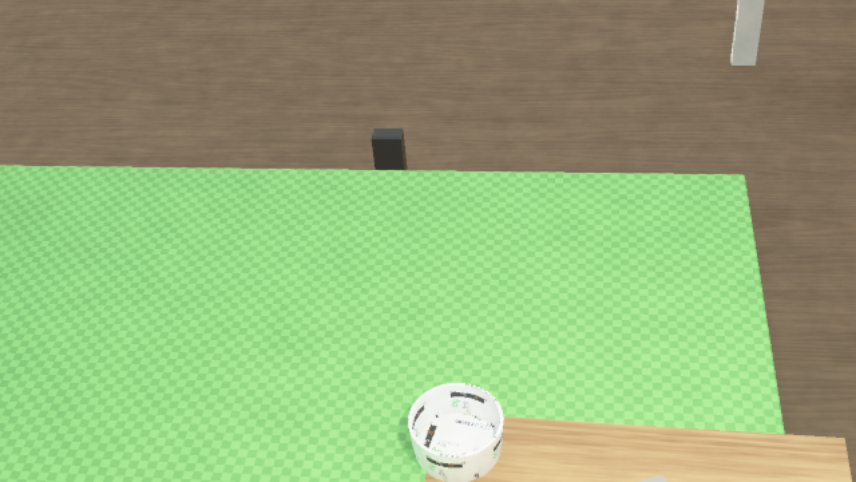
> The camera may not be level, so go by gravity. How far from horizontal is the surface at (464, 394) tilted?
87°
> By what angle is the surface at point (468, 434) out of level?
0°
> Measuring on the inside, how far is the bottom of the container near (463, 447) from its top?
4.1cm
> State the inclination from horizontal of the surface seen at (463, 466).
86°
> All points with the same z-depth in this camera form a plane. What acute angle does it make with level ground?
49°
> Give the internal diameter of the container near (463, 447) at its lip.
8.9cm
